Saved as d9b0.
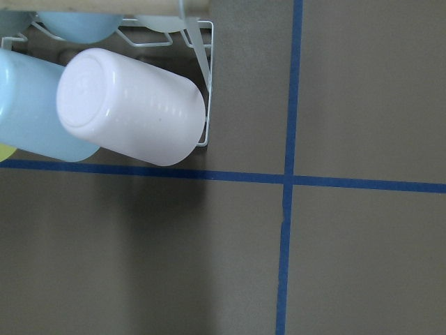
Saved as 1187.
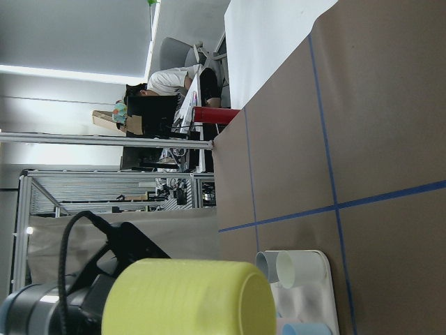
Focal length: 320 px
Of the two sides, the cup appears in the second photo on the right.
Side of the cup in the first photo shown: left.
